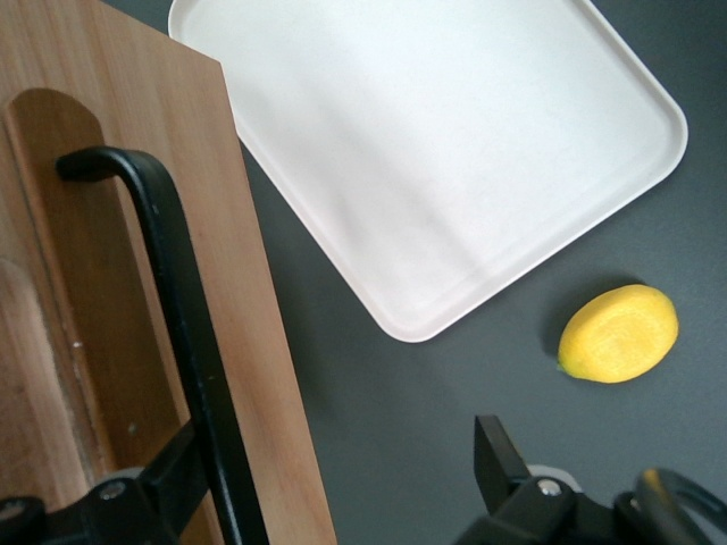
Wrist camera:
Question: What distance separates the point at <222, 227> from the camera?
Answer: Roughly 204 millimeters.

Question: Between the point at <702, 352> and the handle at <182, 329>, what's the distance?
Answer: Roughly 361 millimeters.

Question: Which of the point at <128, 348> and the handle at <182, 329> is at the greater distance from the camera?
Answer: The point at <128, 348> is the more distant one.

Question: Which has more distance from the camera: the point at <673, 317> or the point at <74, 345>?
Answer: The point at <673, 317> is further away.

Question: Taking depth into account, what's the distance between the point at <74, 345> and the point at <128, 348>?
Answer: Best guess: 18 millimeters.

Question: How far is the point at <653, 422> from where the picture was taken?
Answer: It's roughly 338 millimeters from the lens.

Question: how far between the point at <259, 484> and the point at <653, 422>
Answer: roughly 311 millimeters

Question: How far is the point at <259, 484> from where the picture was taken?
Answer: It's 183 millimeters away.

